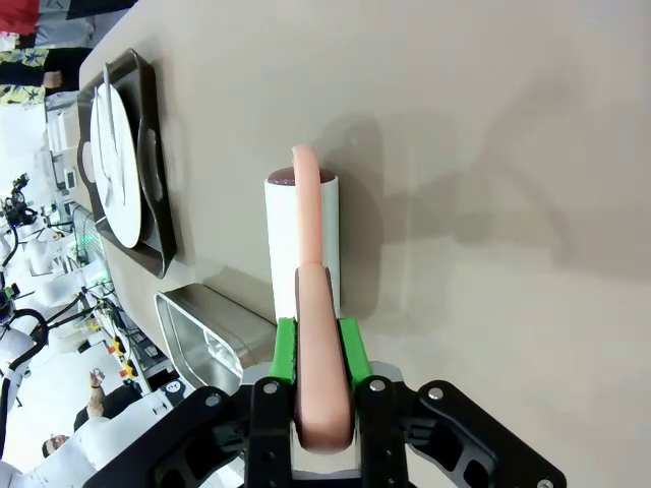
1. Nearer to camera: the tray at column 156, row 202, or the roll at column 284, row 240?
roll
2. Is pixel column 557, row 108 nearer to the camera than pixel column 193, row 62, or the other way round?
pixel column 557, row 108
3. How long would a straight line from the handle at column 320, row 356 to the roll at column 284, row 240 be, in mm? No need to be exact. Leave out the unit.
95
4. What's the camera depth reading for pixel column 335, row 121, in mm? No need to be exact. Leave out the unit.
216
5. Depth to the handle at column 320, row 356, please. (in mm) No need to be exact. Leave out the unit.
131
6. What's the depth of pixel column 552, row 430 in this frame, in mm? No need to be exact. Leave out the unit.
172
7. Quick one: pixel column 366, row 385 nearer the lens than pixel column 426, row 235? Answer yes or no.
Yes
8. Measure the straight-line distance from the tray at column 156, row 202 to pixel column 366, row 385. (in mm) No need to be exact. Leave out the unit.
370
